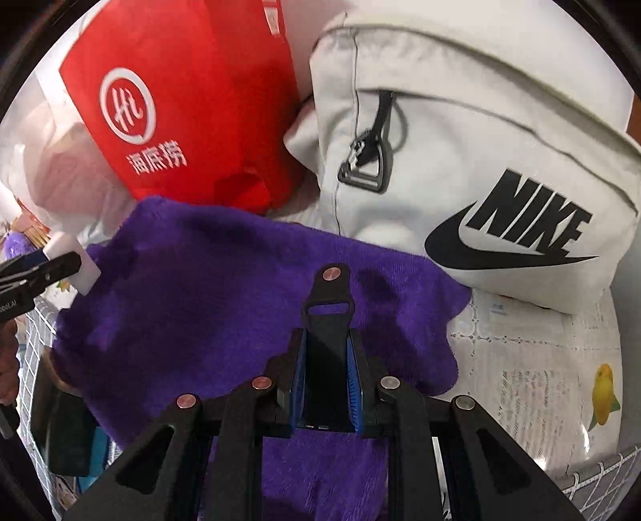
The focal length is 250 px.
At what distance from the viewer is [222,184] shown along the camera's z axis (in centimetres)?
19.4

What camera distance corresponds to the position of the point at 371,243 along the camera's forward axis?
6.41 inches

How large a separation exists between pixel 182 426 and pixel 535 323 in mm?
236

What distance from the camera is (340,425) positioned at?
9.2 cm

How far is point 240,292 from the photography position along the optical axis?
18.9 centimetres

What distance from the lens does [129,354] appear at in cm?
16.3

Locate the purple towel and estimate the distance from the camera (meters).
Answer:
(192, 305), 0.188 meters

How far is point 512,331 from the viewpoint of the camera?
0.488 feet

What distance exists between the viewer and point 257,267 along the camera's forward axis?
0.20m

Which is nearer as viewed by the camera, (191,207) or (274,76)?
(274,76)

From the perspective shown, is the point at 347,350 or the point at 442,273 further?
the point at 442,273

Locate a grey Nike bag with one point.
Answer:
(481, 160)

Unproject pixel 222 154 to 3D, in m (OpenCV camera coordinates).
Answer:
(-0.081, -0.093, 0.167)

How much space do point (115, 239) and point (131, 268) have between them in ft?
0.14

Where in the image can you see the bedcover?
(541, 381)

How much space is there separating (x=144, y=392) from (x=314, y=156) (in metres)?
0.24

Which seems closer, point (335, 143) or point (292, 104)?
point (335, 143)

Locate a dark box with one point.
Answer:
[64, 433]

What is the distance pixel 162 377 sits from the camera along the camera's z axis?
15.4 cm

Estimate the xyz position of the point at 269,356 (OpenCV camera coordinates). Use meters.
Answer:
(-0.039, 0.058, 0.161)

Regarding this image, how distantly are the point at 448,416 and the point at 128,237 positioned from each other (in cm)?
33.0

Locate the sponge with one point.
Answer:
[87, 272]

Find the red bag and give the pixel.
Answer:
(180, 100)
